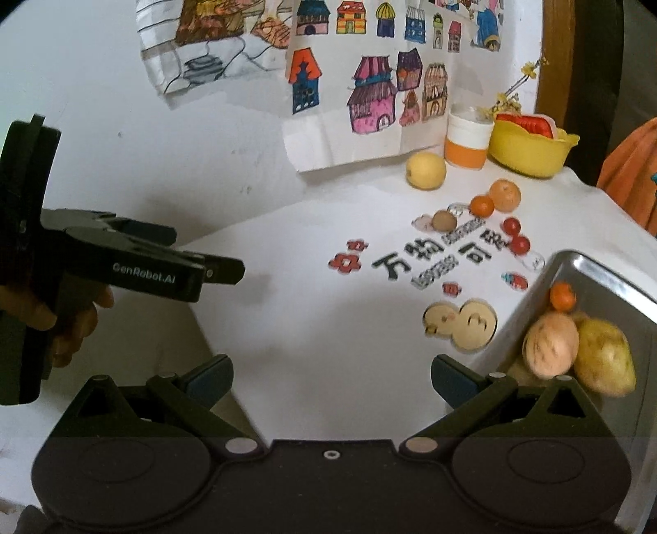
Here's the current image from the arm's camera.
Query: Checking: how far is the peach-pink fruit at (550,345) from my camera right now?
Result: 6.9 in
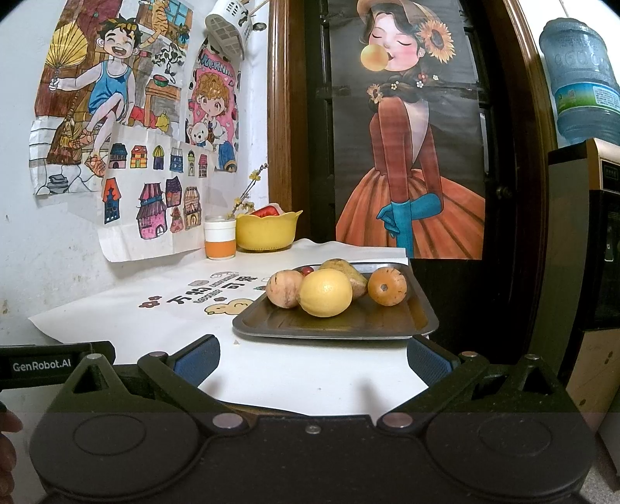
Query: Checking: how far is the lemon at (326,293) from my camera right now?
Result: 12.1 in
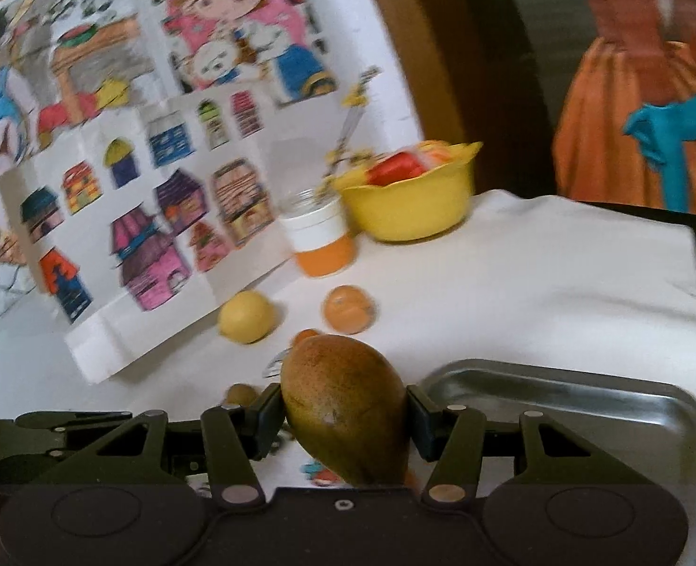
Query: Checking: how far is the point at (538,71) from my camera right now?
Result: 20.6 in
